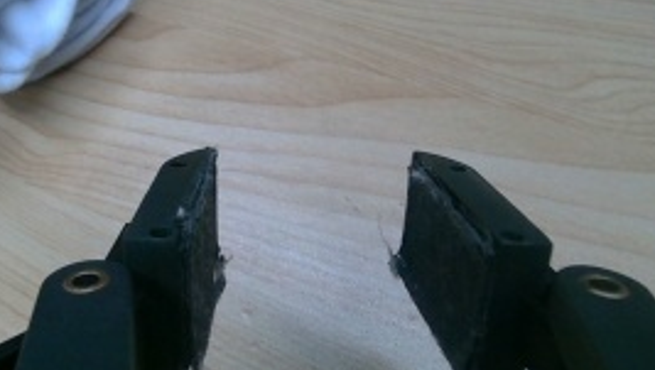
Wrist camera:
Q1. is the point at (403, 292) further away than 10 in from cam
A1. nope

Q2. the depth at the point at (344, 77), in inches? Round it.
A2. The point at (344, 77) sits about 7 in away.

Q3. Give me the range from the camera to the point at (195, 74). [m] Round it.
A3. It's roughly 0.19 m from the lens.

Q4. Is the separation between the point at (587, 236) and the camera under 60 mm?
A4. nope

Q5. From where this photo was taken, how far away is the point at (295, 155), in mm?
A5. Roughly 167 mm from the viewpoint.

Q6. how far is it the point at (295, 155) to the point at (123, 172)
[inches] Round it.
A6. They're about 2 in apart.

